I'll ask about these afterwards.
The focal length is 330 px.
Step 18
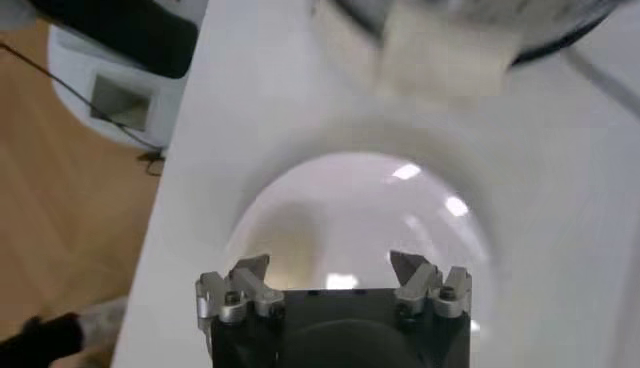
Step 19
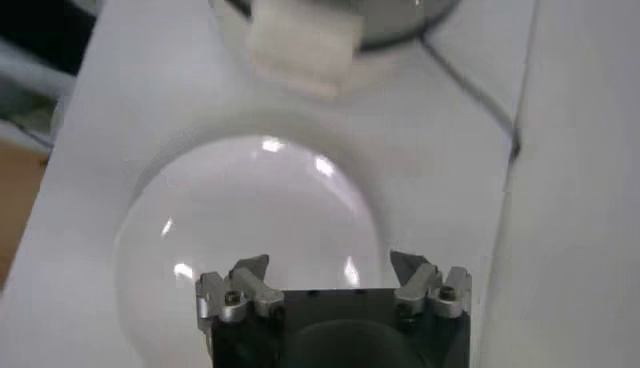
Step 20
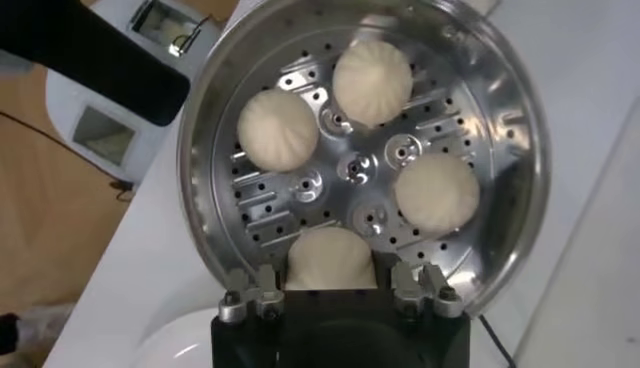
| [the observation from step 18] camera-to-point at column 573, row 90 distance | 412mm. |
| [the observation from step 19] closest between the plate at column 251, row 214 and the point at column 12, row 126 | The plate at column 251, row 214. |
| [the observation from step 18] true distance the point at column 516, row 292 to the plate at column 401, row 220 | 170mm. |
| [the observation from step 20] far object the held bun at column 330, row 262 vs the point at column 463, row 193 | The point at column 463, row 193. |
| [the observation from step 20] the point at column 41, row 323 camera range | 1164mm. |
